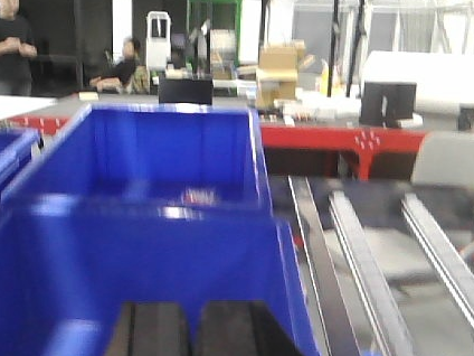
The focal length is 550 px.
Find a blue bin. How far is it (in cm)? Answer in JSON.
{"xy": [183, 155], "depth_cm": 111.1}
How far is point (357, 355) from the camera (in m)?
0.663
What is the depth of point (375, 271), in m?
0.884
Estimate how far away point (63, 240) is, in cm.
68.0
